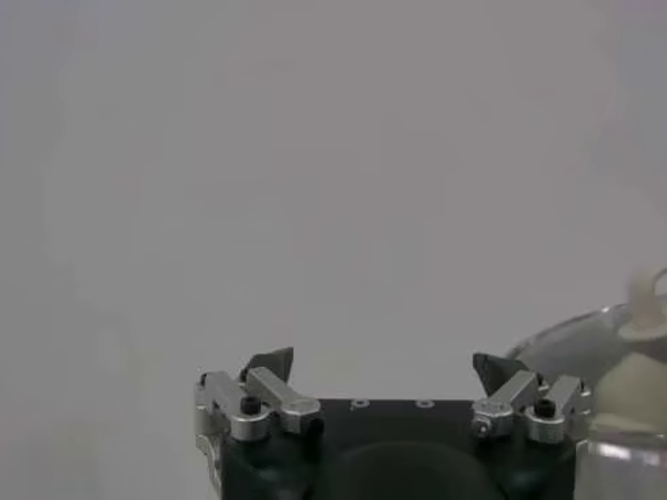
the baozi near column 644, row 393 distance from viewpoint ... 32.7 centimeters.
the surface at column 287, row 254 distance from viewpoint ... 64.4 centimeters.
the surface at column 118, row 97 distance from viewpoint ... 65.4 centimeters.
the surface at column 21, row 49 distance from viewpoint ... 66.0 centimeters.
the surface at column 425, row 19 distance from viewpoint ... 66.0 centimeters.
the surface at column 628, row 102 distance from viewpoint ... 65.6 centimeters.
